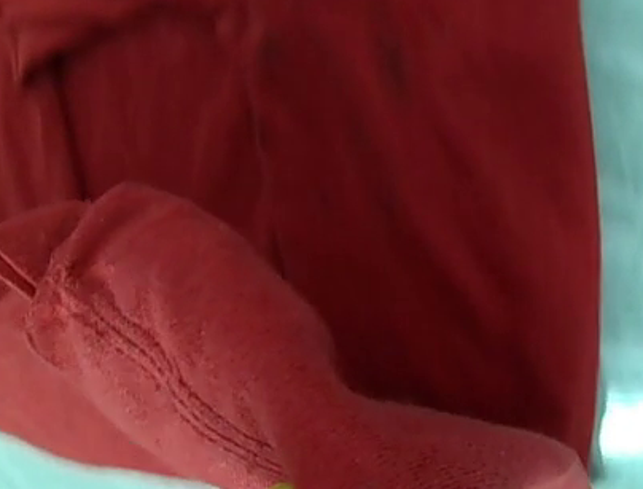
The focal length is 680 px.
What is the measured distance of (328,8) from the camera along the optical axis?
195mm

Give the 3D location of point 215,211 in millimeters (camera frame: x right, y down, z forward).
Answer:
(-38, -12, 238)

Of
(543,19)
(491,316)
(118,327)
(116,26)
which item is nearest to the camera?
(118,327)

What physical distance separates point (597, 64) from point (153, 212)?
130mm

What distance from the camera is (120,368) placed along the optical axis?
0.369 ft

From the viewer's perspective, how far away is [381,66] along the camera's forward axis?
195mm

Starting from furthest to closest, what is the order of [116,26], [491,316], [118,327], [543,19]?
[116,26], [491,316], [543,19], [118,327]

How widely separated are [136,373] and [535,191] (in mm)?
128

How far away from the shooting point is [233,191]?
23.1cm

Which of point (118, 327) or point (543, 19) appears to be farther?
point (543, 19)

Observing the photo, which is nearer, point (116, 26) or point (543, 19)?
point (543, 19)

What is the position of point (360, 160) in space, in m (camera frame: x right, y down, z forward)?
(0.012, -0.026, 0.206)

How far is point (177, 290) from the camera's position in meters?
0.11

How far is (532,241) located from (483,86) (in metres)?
0.05

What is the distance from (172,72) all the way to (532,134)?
0.409 feet

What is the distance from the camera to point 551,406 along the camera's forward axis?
209mm

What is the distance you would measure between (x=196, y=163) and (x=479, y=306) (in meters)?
0.11

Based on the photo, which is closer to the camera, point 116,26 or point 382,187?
point 382,187

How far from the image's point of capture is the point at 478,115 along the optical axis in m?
0.19

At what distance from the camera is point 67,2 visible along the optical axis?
0.775 feet

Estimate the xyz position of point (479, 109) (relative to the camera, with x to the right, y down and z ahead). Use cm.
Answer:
(4.5, -3.8, 18.7)

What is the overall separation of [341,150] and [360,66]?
27 millimetres

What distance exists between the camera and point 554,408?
0.21 m
